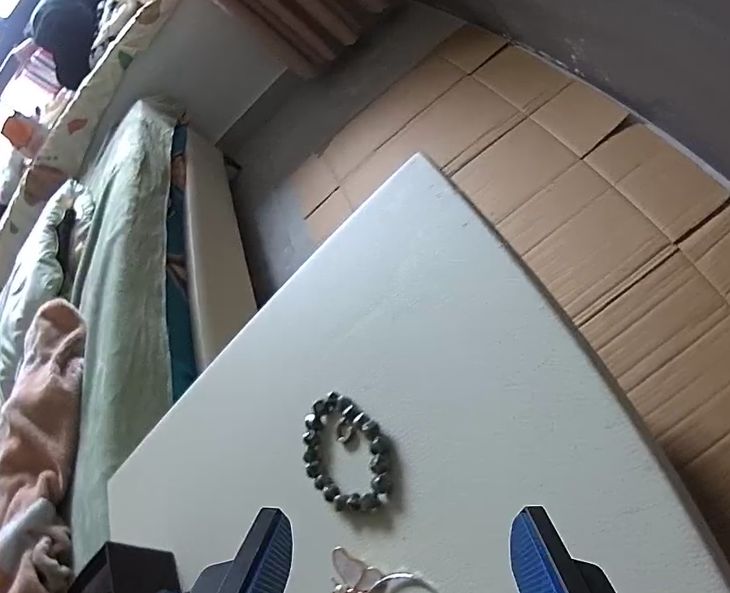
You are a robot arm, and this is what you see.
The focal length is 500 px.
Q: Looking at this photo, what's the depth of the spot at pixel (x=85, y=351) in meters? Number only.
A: 0.677
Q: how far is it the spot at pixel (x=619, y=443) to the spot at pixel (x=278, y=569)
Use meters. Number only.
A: 0.138
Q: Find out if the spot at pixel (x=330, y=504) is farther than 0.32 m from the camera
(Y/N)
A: N
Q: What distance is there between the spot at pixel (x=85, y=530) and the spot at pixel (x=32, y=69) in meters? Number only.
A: 2.403
